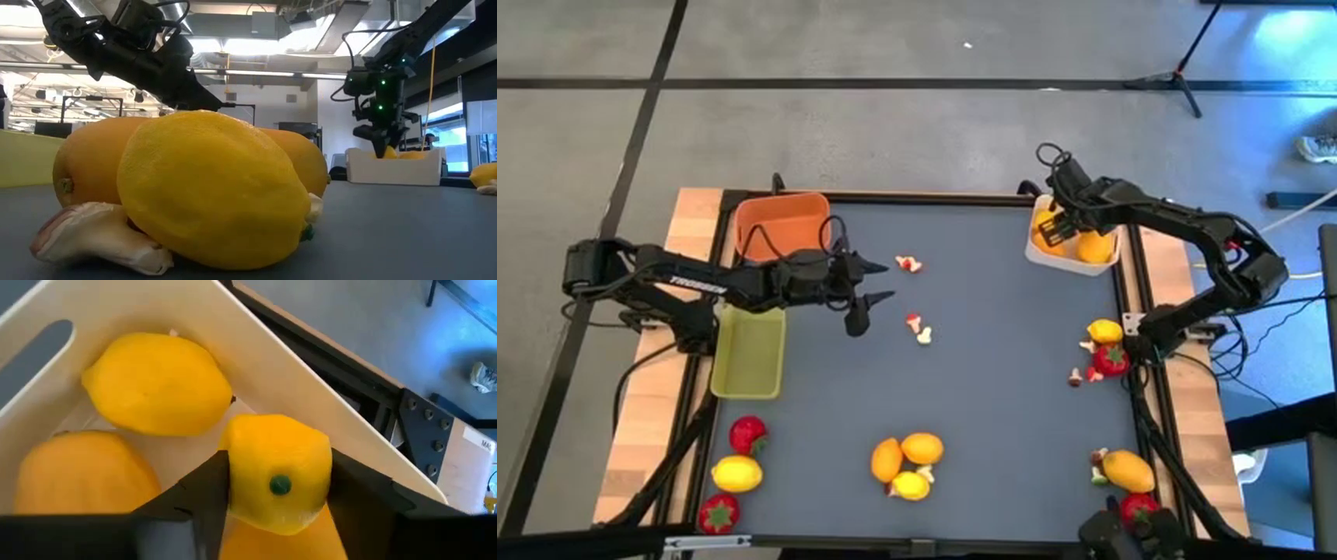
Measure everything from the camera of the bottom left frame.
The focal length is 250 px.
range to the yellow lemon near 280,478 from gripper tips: 2.4cm.
